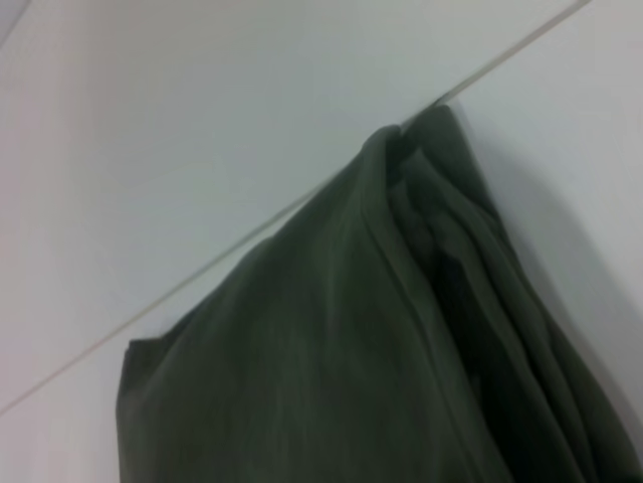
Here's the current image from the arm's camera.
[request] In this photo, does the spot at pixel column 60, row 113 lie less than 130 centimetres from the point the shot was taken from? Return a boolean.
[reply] True
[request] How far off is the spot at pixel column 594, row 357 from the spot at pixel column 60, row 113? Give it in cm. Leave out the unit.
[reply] 61.9
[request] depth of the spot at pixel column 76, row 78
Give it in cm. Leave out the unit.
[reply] 66.1
